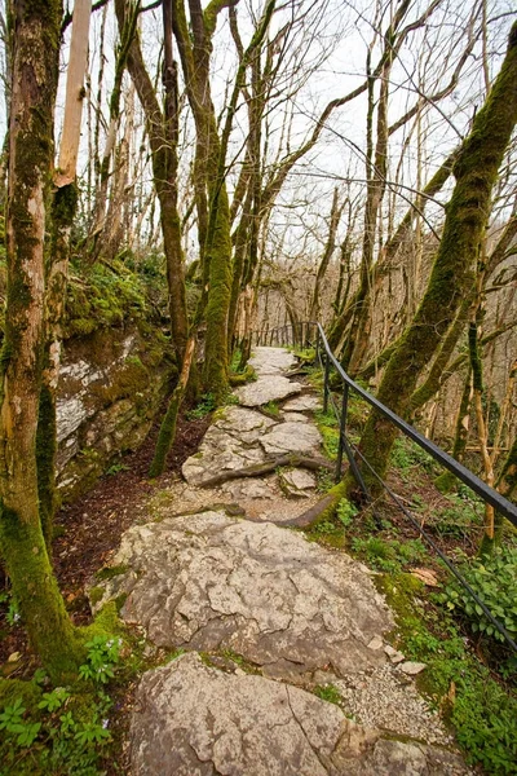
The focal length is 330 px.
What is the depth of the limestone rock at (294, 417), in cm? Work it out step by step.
Edge pixels: (283, 416), (308, 418)
True size ~ 38.9 cm
Size in pixels = sqrt((308 - 283)**2 + (418 - 416)**2) = 25 px
Distance = focal length * true size / size in pixels = 330 * 38.9 / 25 = 513.5 cm
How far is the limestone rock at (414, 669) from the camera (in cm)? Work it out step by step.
Edge pixels: (399, 665), (425, 668)
True size ~ 12.9 cm
Size in pixels = sqrt((425 - 399)**2 + (668 - 665)**2) = 26 px
Distance = focal length * true size / size in pixels = 330 * 12.9 / 26 = 163.7 cm
